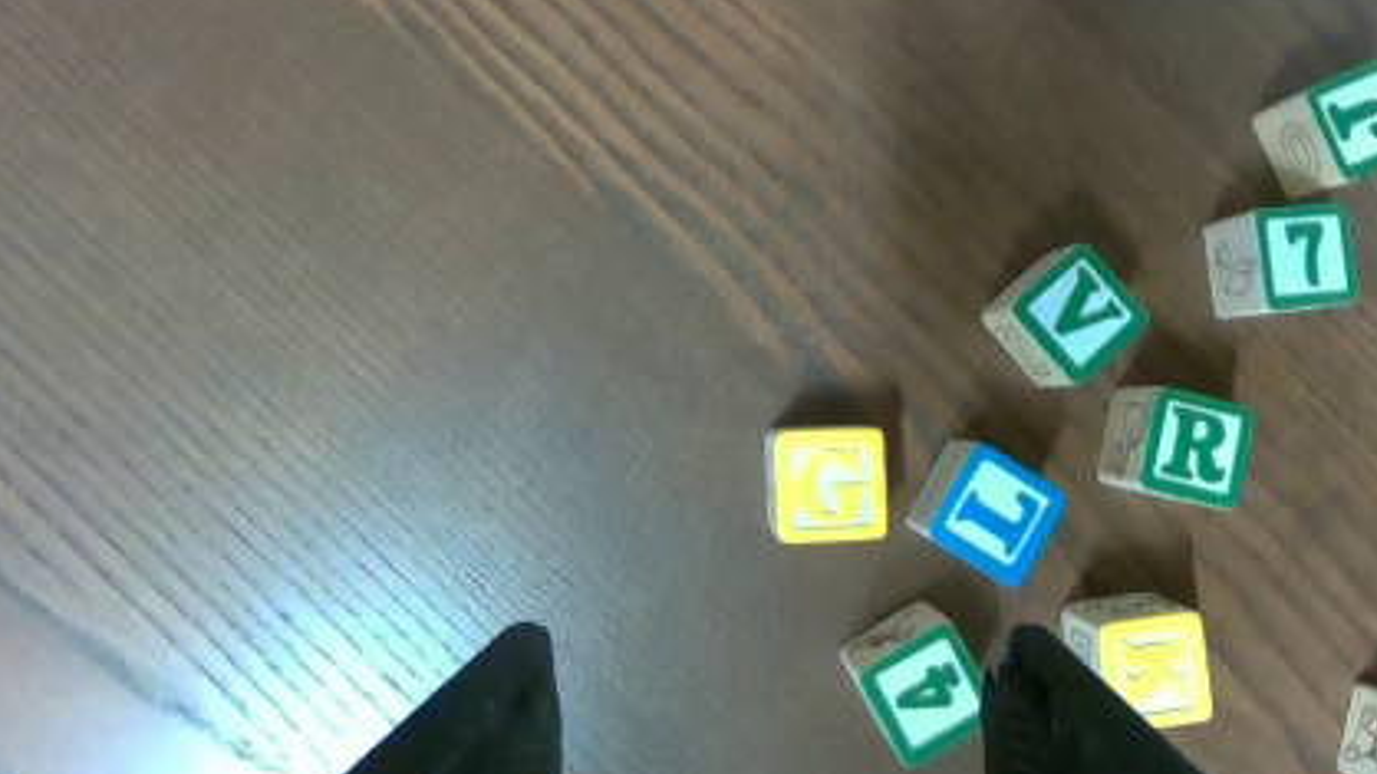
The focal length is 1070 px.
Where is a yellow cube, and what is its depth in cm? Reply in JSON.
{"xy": [828, 475], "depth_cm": 29.1}
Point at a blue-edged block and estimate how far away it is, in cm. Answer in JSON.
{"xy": [989, 508], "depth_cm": 29.4}
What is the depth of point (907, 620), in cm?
30.7
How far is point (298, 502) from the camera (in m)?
0.31
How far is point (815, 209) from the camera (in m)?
0.33
